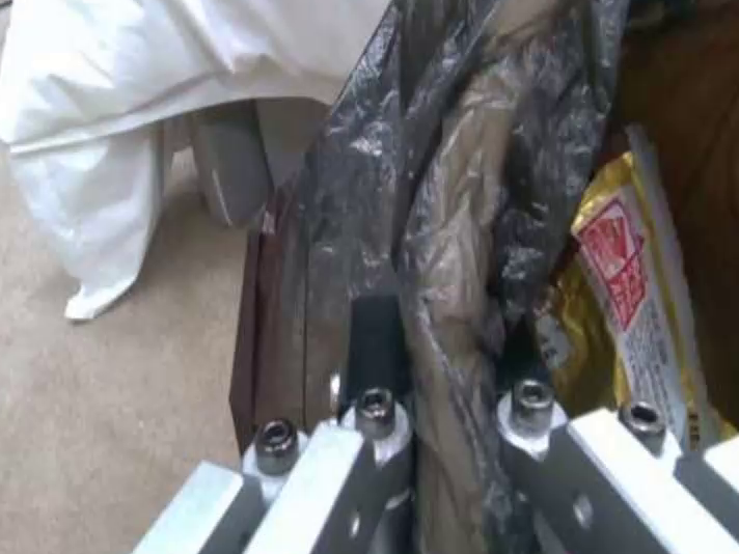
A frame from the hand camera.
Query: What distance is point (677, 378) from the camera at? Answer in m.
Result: Around 0.191 meters.
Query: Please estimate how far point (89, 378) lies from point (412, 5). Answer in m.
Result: Around 0.646 meters.
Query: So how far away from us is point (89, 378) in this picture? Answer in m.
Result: Around 0.646 meters.
